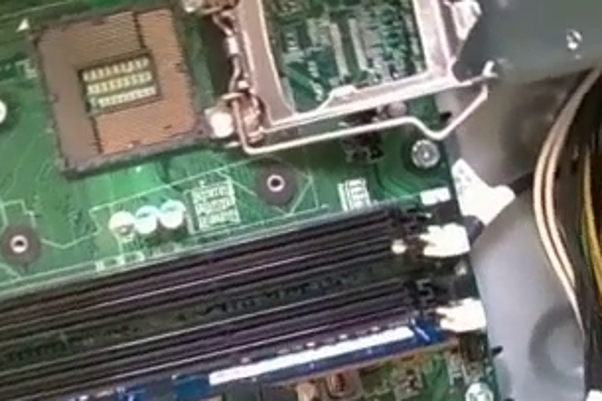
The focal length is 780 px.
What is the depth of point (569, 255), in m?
0.228
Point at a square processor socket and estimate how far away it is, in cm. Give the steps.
Location: (113, 70)
Endpoints: (101, 17), (136, 157)
Size in pixels = sqrt((136 - 101)^2 + (157 - 17)^2) = 144 px
Real size: about 4.0 cm
Depth = focal length * real size / size in pixels = 780 * 4.0 / 144 = 21.7 cm
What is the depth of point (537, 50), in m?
0.171
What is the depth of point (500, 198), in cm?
22.3
